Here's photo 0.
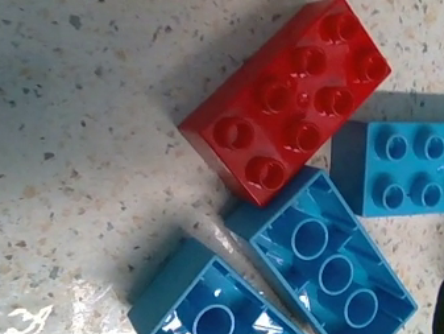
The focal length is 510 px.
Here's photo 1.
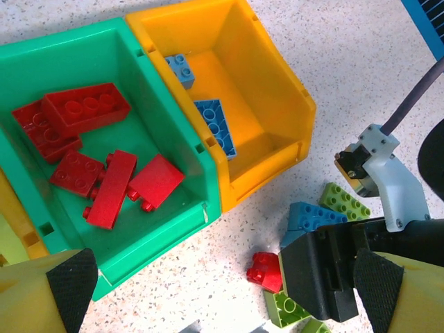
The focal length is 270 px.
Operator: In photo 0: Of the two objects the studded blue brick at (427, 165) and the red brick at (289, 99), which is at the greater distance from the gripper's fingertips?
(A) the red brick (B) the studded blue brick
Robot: (B) the studded blue brick
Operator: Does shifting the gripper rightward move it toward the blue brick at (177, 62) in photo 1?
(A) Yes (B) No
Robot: (B) No
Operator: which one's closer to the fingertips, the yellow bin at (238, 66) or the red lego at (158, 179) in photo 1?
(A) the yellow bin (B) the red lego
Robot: (B) the red lego
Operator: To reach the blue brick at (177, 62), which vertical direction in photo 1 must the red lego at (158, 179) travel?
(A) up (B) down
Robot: (A) up
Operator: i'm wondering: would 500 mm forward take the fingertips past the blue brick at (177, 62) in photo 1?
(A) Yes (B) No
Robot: (A) Yes
